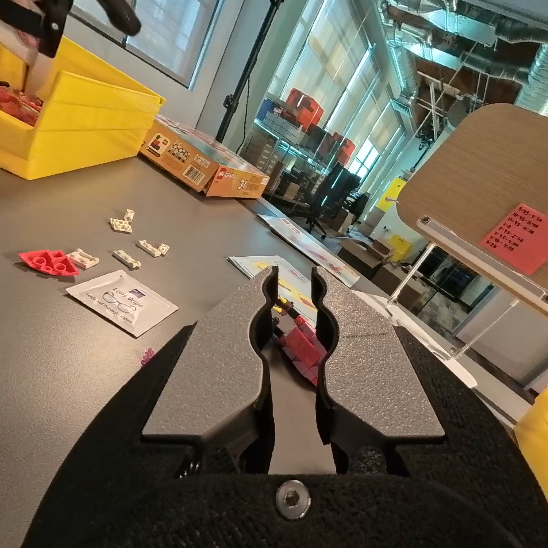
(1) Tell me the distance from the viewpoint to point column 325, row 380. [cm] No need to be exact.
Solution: 7cm
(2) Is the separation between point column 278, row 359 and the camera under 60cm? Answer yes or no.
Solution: Yes
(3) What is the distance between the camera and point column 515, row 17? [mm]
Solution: 2234mm
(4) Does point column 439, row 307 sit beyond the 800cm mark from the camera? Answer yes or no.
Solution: No
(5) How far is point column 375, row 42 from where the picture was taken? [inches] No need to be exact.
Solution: 197in
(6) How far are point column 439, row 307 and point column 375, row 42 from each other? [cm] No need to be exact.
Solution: 448cm
